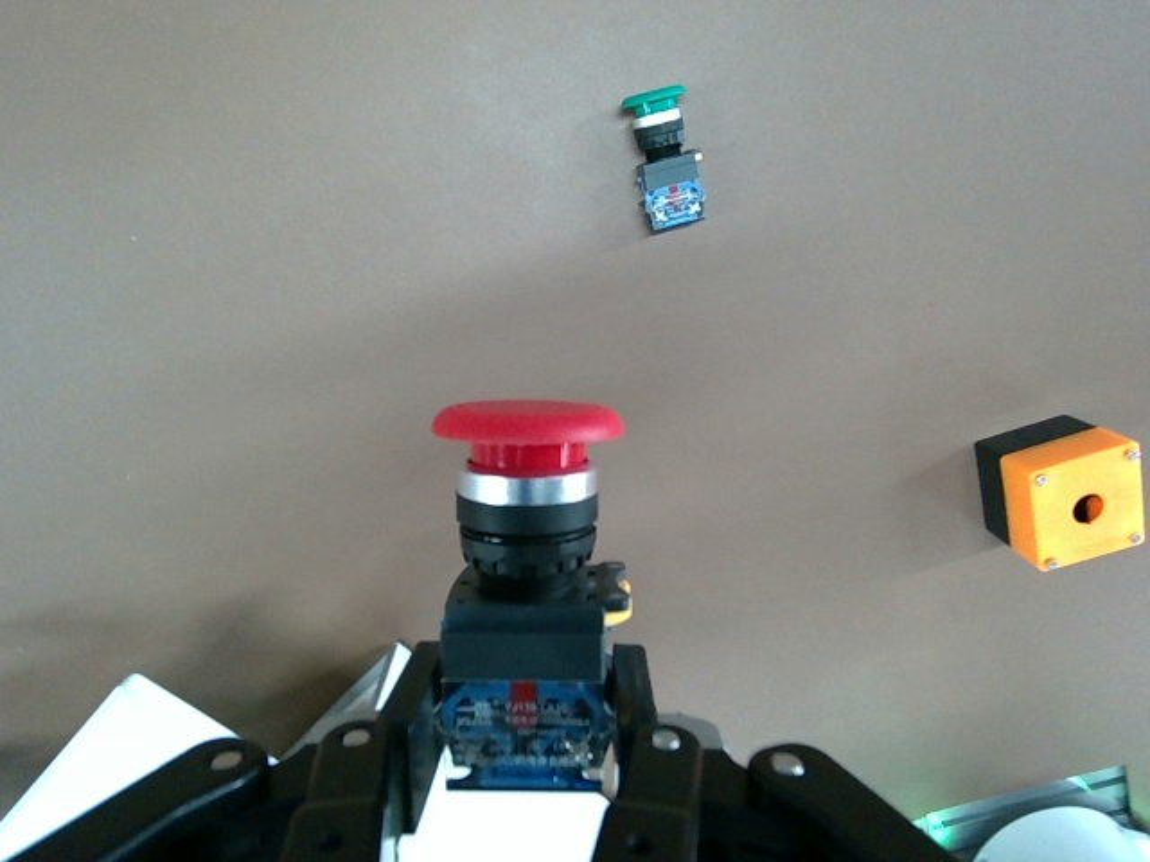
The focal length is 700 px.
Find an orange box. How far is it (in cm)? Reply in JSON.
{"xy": [1062, 505], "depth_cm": 45.8}
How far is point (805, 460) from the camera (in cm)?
50.6
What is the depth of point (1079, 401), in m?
0.50
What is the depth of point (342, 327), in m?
0.46
